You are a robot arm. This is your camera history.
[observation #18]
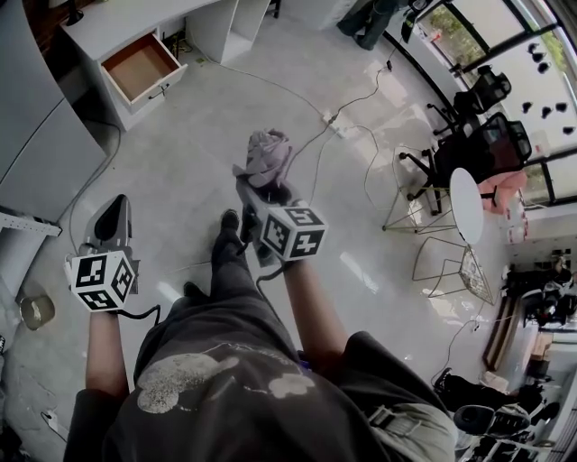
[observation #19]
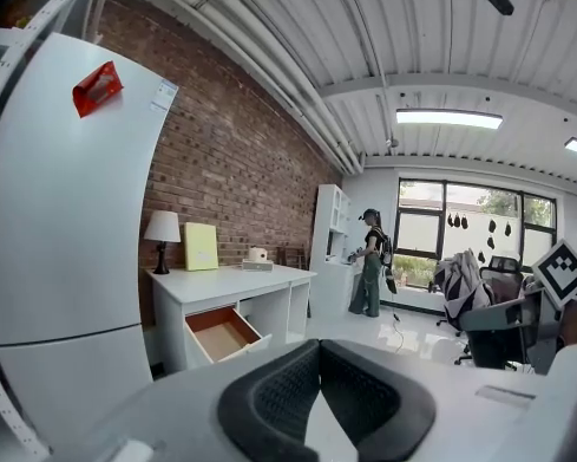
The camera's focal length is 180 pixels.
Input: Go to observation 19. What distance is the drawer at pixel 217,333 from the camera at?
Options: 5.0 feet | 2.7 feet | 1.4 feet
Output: 2.7 feet
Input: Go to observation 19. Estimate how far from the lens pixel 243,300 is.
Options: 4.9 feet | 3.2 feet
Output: 4.9 feet
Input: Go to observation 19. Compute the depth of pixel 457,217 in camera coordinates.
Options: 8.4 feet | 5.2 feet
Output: 8.4 feet
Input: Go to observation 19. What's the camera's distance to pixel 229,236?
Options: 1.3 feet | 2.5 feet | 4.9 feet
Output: 4.9 feet
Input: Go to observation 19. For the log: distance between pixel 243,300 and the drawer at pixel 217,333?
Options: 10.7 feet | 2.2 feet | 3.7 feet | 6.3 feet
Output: 2.2 feet
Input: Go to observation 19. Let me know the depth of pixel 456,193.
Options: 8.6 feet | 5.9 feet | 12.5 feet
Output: 8.6 feet
